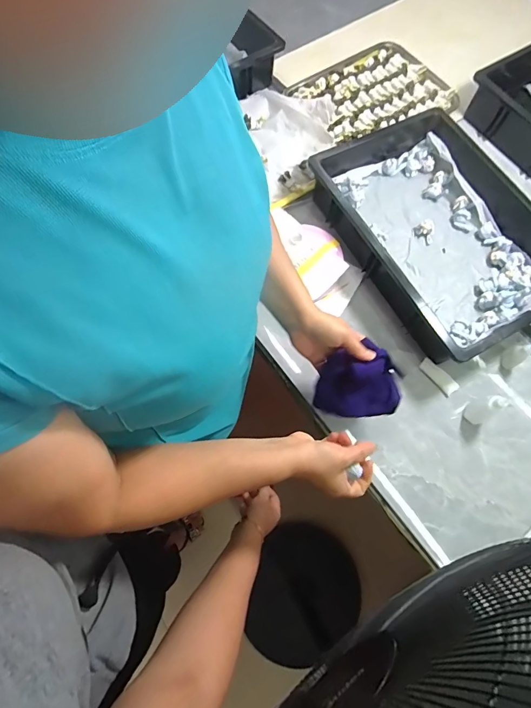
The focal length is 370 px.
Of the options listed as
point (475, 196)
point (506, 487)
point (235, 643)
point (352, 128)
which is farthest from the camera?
point (352, 128)

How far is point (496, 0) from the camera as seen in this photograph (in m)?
0.953

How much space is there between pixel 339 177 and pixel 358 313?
0.279 metres

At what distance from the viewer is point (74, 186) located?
0.201m

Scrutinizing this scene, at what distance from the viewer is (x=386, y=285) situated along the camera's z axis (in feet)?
2.115

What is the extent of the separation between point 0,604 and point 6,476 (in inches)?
2.95

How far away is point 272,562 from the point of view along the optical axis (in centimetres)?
119.2

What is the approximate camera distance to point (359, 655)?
11.77 inches

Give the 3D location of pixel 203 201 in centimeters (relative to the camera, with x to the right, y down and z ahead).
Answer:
(-5.0, -12.1, 29.4)

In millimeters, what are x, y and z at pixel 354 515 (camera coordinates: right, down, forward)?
(296, 534, 1224)

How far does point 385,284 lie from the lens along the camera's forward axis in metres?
0.646

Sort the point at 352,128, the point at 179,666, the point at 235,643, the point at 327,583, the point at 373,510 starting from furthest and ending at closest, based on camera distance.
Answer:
the point at 373,510 > the point at 327,583 > the point at 352,128 > the point at 235,643 > the point at 179,666

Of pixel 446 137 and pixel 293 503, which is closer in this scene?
pixel 446 137

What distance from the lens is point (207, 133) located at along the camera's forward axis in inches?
11.68

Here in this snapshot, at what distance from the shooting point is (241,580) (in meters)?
0.426

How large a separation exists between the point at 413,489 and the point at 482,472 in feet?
0.360

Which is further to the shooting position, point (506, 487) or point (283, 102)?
point (283, 102)

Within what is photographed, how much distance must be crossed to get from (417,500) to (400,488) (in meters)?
0.028

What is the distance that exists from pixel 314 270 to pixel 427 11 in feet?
2.879

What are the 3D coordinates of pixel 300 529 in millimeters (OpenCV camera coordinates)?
(119, 591, 1246)

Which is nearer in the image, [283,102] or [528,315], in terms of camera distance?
[528,315]

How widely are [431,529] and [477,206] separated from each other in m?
0.594

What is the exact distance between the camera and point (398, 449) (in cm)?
59.2
